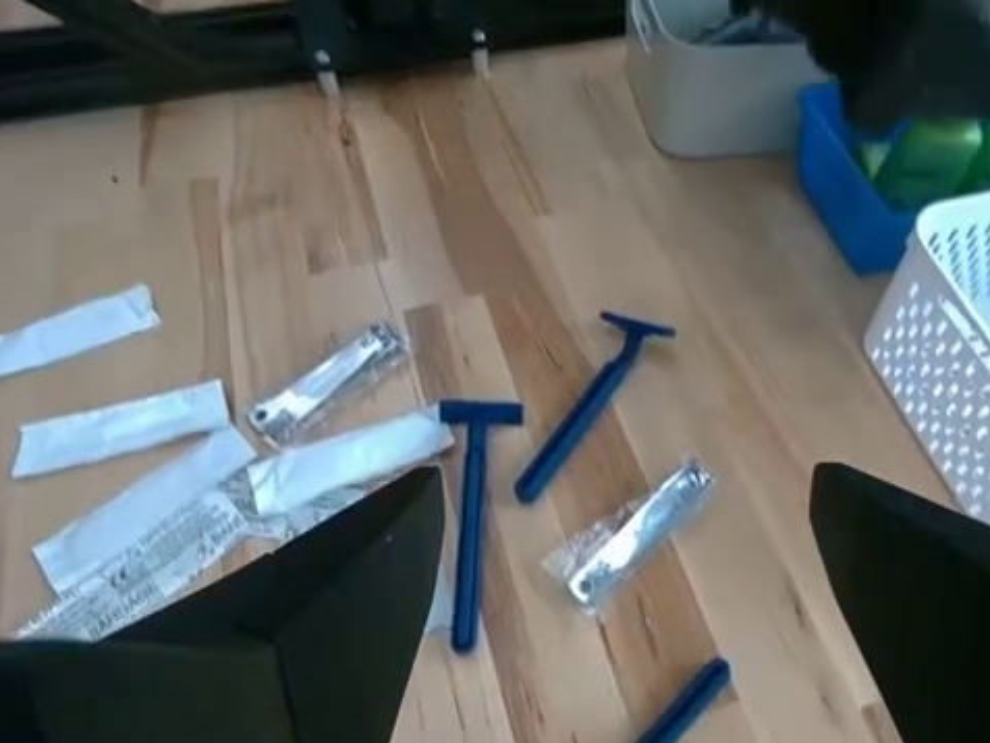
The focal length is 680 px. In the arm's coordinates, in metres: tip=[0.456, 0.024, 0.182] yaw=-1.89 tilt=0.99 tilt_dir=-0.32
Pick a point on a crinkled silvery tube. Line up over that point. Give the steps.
Crinkled silvery tube: at (370, 355)
Where the gripper would land: (605, 707)
Error right in the image ~ -0.115 m
Error up in the image ~ 0.157 m
Image right, in the arm's axes = (cos(yaw), sin(yaw)) = (cos(-1.89), sin(-1.89)) = (-0.314, -0.949)
Image up, in the arm's axes = (-sin(yaw), cos(yaw)) = (0.949, -0.314)
Move = error right * image right + error up * image up = -0.115 * (-0.314, -0.949) + 0.157 * (0.949, -0.314) = (0.185, 0.060) m
Target = tip + move = (0.456, 0.024) + (0.185, 0.060) = (0.641, 0.084) m
Distance to move = sqrt(0.185**2 + 0.060**2) = 0.194 m
Lined up before the move (within 0.02 m)? 0.194 >= 0.02, so no
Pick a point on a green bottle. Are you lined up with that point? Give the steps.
Green bottle: at (932, 152)
Where the gripper would land: (605, 707)
Error right in the image ~ 0.169 m
Error up in the image ~ 0.246 m
Image right, in the arm's axes = (cos(yaw), sin(yaw)) = (cos(-1.89), sin(-1.89)) = (-0.314, -0.949)
Image up, in the arm's axes = (-sin(yaw), cos(yaw)) = (0.949, -0.314)
Move = error right * image right + error up * image up = 0.169 * (-0.314, -0.949) + 0.246 * (0.949, -0.314) = (0.180, -0.238) m
Target = tip + move = (0.456, 0.024) + (0.180, -0.238) = (0.636, -0.214) m
Distance to move = sqrt(0.180**2 + (-0.238)**2) = 0.298 m
Lined up (within 0.02 m)? 0.298 >= 0.02, so no
